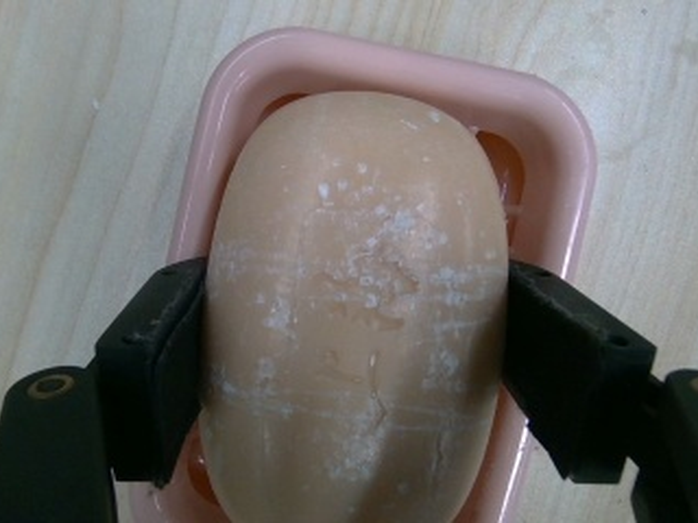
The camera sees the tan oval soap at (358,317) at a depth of 0.073 m.
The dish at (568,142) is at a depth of 0.103 m.
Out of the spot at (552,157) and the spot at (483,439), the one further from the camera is the spot at (552,157).
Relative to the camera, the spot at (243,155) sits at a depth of 0.086 m.
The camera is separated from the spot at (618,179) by 0.137 m.
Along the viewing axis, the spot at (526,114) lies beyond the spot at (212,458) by 0.023 m.
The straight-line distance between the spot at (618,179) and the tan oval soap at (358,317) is 0.101 m.
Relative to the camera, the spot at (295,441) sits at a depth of 0.073 m.
